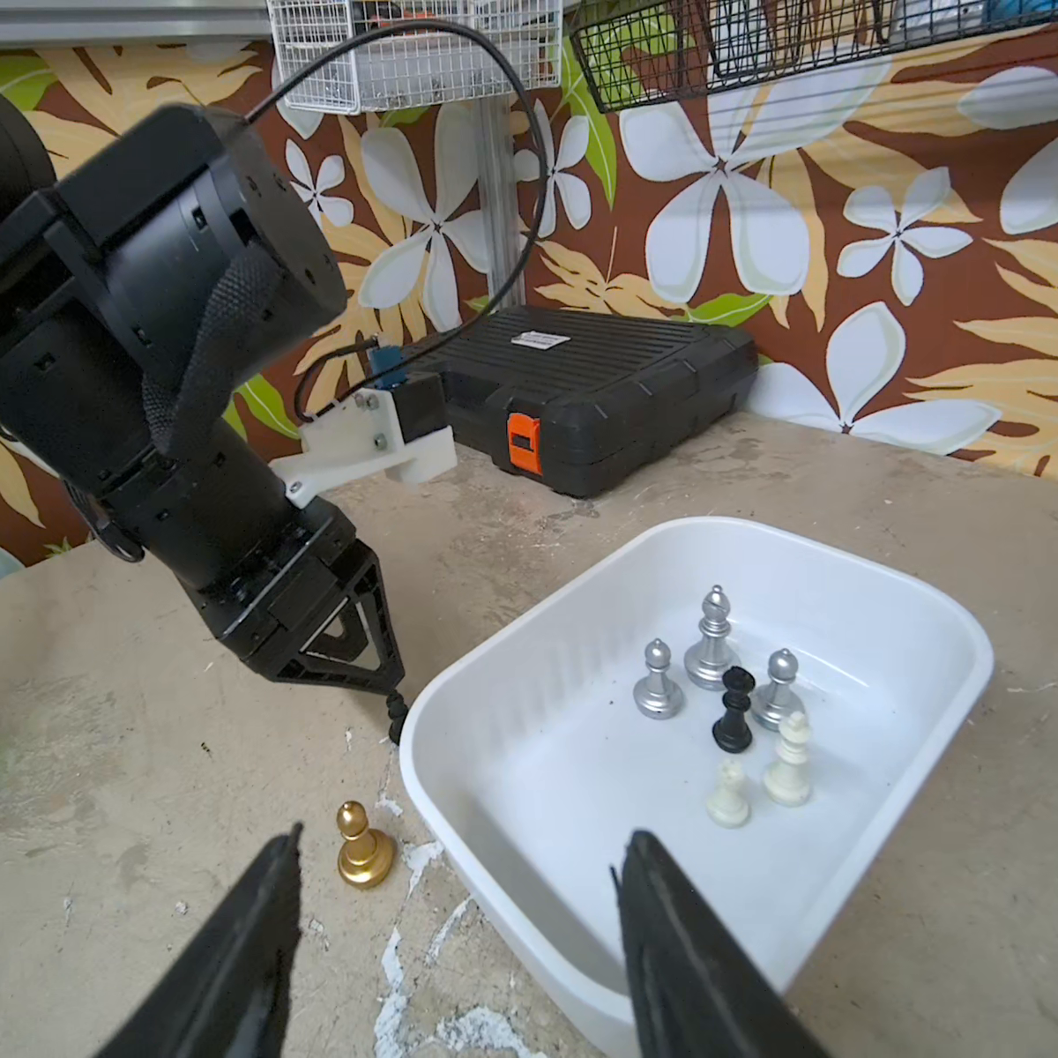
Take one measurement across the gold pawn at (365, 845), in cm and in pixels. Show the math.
Real span: about 3.6 cm
Endpoints: (365, 807), (367, 887)
Span in the image = sqrt((367 - 365)^2 + (887 - 807)^2) = 80 px
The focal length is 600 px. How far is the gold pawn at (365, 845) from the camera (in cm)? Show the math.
Depth = focal length * real span / span in the image = 600 * 3.6 / 80 = 27.0 cm
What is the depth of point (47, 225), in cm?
17.7
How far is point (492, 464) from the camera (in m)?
0.618
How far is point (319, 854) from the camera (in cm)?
29.0
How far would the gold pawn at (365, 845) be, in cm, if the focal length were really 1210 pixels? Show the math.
Depth = focal length * real span / span in the image = 1210 * 3.6 / 80 = 54.5 cm
